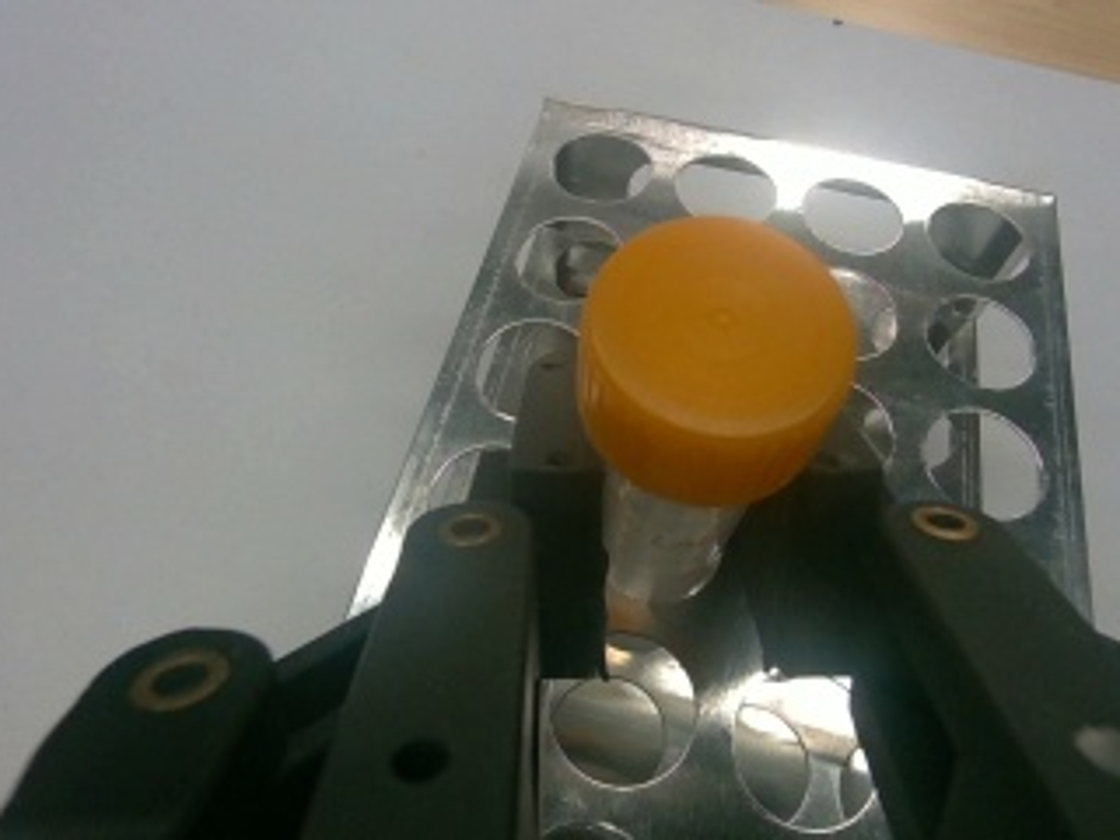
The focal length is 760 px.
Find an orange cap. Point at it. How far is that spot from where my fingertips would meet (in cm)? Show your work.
Where the fingertips would meet: pixel (668, 464), depth ≈ 11.2 cm
Orange cap: pixel (719, 327), depth ≈ 5.3 cm
Ahead = object depth - fingertip depth = 5.3 - 11.2 = -5.9 cm
Right of the fingertips ≈ -0.1 cm
Down from the fingertips ≈ -1.3 cm
Total distance = √(ahead² + right² + down²) = √((-5.9)² + (-0.1)² + (-1.3)²) = 6.0 cm
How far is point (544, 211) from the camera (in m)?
0.140
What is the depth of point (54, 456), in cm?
18.6
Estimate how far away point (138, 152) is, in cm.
23.6
